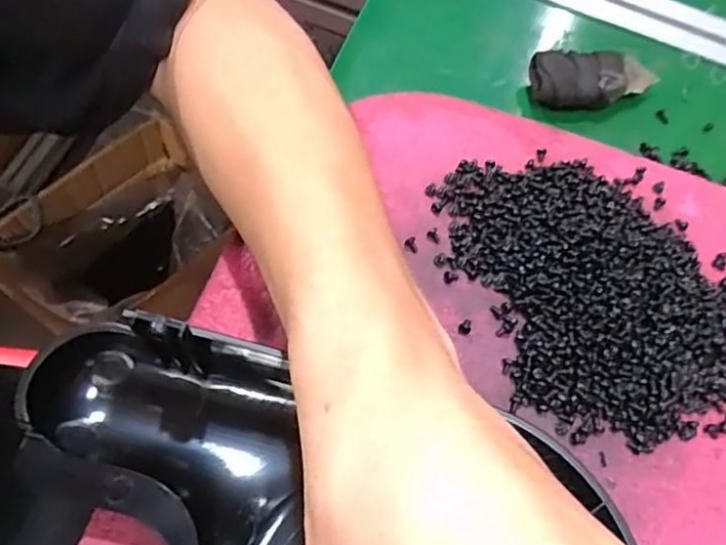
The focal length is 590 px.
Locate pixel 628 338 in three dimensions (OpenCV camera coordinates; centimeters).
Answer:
(11.1, 2.7, 23.3)

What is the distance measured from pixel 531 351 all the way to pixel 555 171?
0.302 feet

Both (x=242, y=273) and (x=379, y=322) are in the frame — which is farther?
(x=242, y=273)

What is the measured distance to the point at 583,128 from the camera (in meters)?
0.30

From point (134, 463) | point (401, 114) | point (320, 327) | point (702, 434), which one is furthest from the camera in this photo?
point (401, 114)

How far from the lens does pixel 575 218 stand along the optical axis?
25.5 centimetres

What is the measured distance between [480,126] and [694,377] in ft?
0.50

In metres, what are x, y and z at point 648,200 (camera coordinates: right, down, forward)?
(0.139, -0.035, 0.273)

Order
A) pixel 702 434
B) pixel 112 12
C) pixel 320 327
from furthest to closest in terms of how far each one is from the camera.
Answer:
1. pixel 112 12
2. pixel 702 434
3. pixel 320 327

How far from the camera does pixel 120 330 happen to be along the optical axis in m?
0.21

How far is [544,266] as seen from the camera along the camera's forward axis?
0.25 m

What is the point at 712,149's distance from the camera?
30.2 centimetres

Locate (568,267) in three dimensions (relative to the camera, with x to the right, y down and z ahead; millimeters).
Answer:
(88, -2, 244)

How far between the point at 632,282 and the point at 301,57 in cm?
16.3

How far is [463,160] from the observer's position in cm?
27.4

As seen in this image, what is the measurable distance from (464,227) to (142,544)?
0.17m

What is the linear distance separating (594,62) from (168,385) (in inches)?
10.02

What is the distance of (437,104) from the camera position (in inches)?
11.60

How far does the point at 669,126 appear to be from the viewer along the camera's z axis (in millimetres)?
307

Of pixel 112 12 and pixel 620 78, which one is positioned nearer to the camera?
pixel 112 12

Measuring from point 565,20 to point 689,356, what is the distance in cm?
21.0

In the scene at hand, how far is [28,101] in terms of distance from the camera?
0.867ft

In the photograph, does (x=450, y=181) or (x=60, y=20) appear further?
(x=450, y=181)
